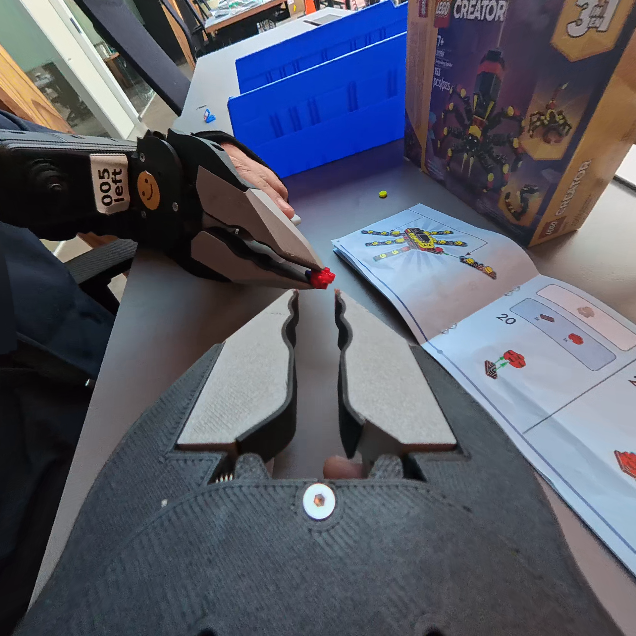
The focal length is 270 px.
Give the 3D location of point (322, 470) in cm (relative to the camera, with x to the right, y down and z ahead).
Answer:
(0.2, 8.9, 15.6)

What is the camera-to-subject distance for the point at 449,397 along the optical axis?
76 millimetres

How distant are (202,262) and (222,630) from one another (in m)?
0.195

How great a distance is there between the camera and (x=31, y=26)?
9.402 ft

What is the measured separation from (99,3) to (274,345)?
1.239 meters

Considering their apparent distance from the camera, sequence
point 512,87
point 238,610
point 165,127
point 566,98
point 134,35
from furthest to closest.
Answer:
point 165,127
point 134,35
point 512,87
point 566,98
point 238,610

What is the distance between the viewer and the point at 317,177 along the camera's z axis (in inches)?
13.98

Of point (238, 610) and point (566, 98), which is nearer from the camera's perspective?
point (238, 610)

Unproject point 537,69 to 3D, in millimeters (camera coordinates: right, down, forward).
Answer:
(126, -142, 153)

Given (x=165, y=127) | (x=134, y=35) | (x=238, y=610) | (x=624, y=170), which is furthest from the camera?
(x=165, y=127)

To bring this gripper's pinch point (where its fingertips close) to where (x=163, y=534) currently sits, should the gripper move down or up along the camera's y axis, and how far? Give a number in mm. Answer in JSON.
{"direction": "down", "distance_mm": 51}

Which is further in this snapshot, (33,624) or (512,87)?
(512,87)

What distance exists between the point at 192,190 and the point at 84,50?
5.640 metres

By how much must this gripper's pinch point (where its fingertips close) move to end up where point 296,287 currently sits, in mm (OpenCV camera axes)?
(-13, -6, 19)

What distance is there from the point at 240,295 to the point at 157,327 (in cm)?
8.8

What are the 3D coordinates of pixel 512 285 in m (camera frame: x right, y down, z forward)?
(0.140, -0.023, 0.191)

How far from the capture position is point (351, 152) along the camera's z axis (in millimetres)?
361

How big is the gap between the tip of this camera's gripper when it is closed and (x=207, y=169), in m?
0.105

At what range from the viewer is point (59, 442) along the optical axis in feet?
0.734

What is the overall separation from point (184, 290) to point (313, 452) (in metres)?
0.217

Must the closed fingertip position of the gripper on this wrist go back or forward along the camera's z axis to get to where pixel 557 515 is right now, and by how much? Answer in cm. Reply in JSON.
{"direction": "back", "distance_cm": 3.1}

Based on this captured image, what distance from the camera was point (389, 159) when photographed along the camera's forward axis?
33.5 centimetres

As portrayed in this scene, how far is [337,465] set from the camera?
15.2 cm

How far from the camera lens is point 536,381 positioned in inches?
5.95

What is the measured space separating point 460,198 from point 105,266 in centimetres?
53.2

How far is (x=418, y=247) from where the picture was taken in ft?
0.716

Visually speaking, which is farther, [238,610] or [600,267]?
[600,267]
